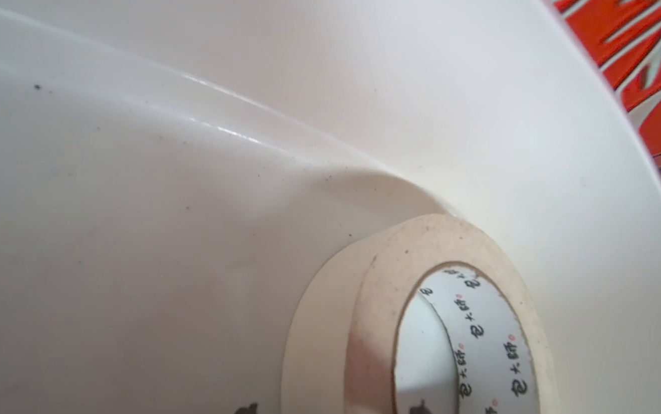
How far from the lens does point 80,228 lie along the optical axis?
8.9 centimetres

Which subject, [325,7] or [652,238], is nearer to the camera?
[325,7]

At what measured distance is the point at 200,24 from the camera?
0.098 metres

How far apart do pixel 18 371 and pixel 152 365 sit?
28mm

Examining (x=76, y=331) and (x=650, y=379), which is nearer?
(x=76, y=331)

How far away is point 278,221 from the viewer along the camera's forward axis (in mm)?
125

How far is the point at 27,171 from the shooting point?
86 millimetres

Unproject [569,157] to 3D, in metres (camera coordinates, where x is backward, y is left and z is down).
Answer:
(-0.140, -0.097, -0.018)

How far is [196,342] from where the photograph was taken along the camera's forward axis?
9.6cm

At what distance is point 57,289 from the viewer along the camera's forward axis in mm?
82

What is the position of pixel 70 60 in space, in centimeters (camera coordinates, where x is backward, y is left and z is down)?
(-9.3, 7.1, -3.7)

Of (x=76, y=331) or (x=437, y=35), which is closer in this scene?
(x=76, y=331)

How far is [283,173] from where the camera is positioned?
0.131 meters

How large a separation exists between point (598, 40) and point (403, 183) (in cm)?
21.9

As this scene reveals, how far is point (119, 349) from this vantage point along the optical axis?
0.279ft

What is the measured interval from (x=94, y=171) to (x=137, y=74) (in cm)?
3.0

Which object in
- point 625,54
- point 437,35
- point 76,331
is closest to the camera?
point 76,331

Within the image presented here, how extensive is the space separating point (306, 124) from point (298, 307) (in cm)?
6.3

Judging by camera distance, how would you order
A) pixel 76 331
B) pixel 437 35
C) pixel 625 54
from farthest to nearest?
pixel 625 54, pixel 437 35, pixel 76 331

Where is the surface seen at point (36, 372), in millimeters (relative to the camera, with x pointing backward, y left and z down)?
(-75, 68, 36)

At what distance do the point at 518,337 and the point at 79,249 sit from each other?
5.99 inches

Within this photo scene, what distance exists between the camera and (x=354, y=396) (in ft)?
0.262

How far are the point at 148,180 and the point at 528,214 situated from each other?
0.523 ft
